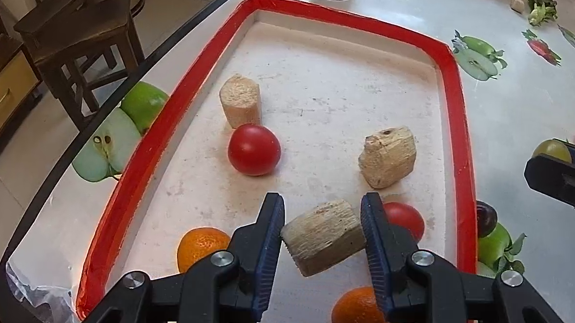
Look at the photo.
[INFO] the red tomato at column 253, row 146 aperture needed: 0.032 m.
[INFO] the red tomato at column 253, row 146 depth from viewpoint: 0.173 m.
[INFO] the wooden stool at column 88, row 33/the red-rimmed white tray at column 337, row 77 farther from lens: The wooden stool.
